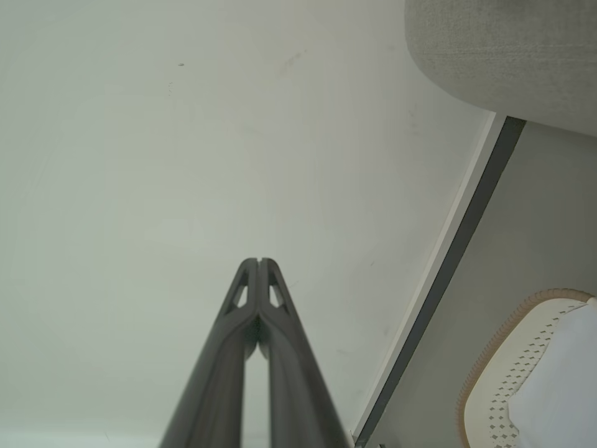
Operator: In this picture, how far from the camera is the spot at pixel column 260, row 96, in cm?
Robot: 49.8 cm.
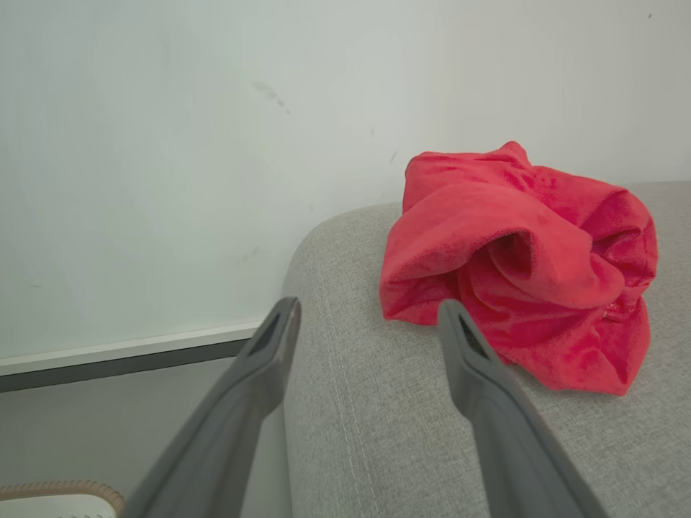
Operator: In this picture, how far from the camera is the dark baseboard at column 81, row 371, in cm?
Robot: 59.4 cm.
